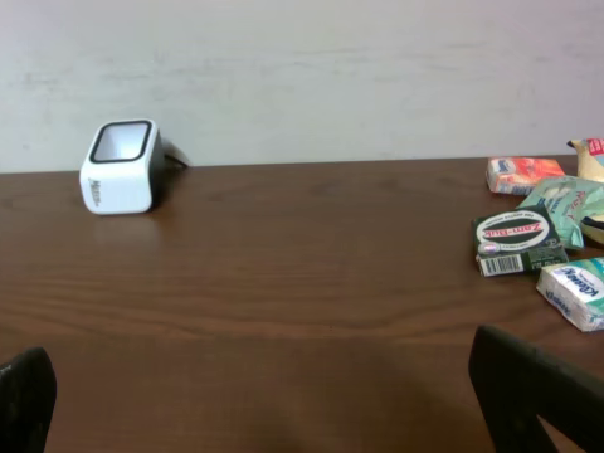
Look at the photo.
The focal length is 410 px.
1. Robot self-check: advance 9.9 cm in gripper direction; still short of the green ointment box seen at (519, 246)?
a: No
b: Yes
b
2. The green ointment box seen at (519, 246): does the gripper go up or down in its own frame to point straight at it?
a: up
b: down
b
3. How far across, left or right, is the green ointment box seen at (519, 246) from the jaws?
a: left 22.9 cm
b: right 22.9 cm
b
